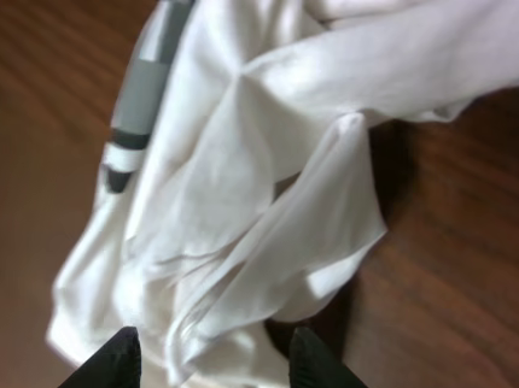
[request] Approach-axis distance from fingertips to the white garment at x=204, y=257, please.
[reply] about 1.6 inches
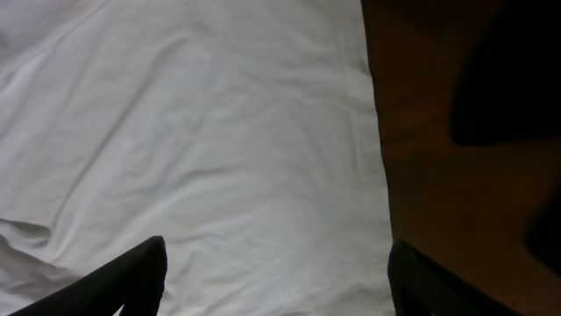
[request] Approach-axis distance from fingertips to the white garment at x=189, y=124, please.
[reply] about 7.1 inches
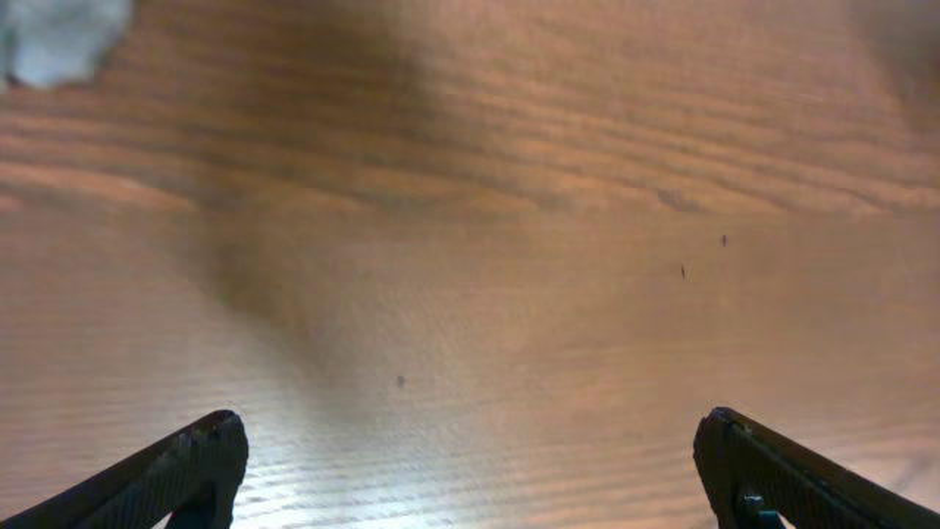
[request] Approach-axis distance from fingertips to the white garment at x=60, y=34, please.
[reply] about 5.1 inches
